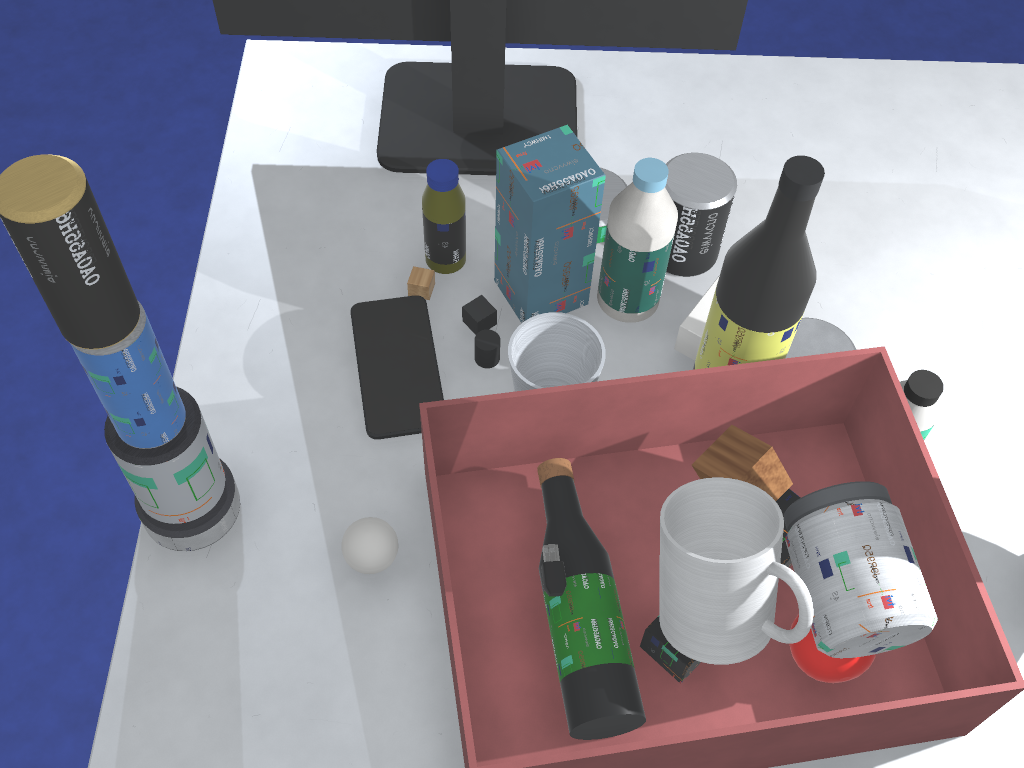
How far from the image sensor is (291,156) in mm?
1230

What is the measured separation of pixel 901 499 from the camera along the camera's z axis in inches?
37.53

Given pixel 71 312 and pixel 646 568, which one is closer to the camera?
pixel 71 312

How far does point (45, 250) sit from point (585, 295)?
1.874 ft

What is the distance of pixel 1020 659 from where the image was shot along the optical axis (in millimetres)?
937

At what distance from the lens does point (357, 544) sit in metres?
0.930

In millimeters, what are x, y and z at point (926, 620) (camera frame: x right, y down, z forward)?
(295, 168, 800)

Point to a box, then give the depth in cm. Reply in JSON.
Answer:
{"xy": [546, 223], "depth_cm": 98.7}

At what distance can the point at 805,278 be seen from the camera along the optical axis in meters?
0.895

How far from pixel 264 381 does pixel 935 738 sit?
0.662m

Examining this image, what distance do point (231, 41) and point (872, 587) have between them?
2171 millimetres

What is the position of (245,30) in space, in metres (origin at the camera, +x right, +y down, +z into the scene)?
(-0.276, -0.366, 1.162)

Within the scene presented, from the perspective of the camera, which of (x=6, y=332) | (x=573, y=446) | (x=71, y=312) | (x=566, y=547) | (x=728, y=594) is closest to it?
(x=71, y=312)

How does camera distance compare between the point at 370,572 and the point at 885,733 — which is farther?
the point at 370,572

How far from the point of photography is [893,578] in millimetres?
802

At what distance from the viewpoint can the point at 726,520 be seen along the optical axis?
87.7cm

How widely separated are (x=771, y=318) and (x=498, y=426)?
0.801 ft

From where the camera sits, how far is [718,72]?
4.335 feet
